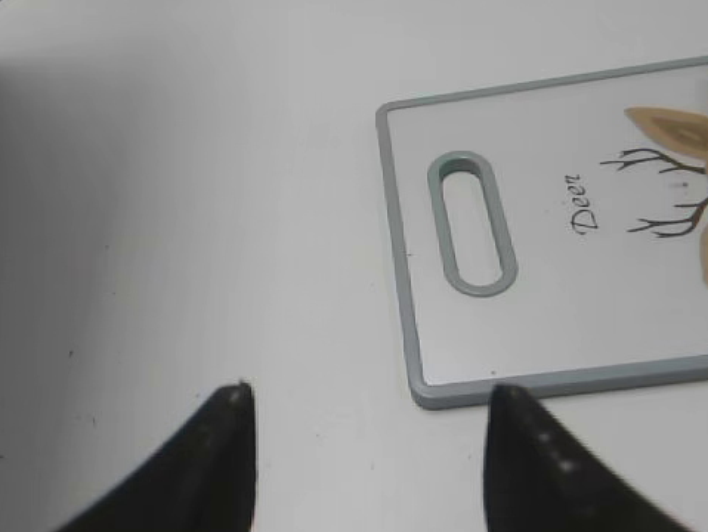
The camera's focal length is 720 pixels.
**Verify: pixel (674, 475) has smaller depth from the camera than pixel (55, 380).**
Yep

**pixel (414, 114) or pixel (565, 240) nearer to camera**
Pixel (565, 240)

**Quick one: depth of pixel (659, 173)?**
About 427 millimeters

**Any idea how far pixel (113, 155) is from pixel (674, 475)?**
About 390 millimeters

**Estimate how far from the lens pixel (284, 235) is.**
About 437 millimeters

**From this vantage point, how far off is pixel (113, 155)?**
About 499 millimeters

